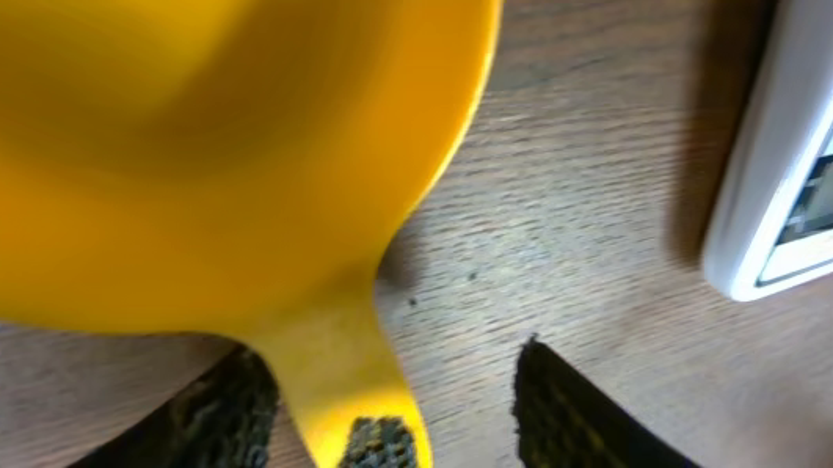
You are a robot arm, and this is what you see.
To move the white scale at pixel <808, 214> off the picture by the shortest route, should it be slid left or right?
right

Which way does the yellow scoop at pixel <195, 66> travel if it's shoved outward, away from the photo's middle, right or left?
left

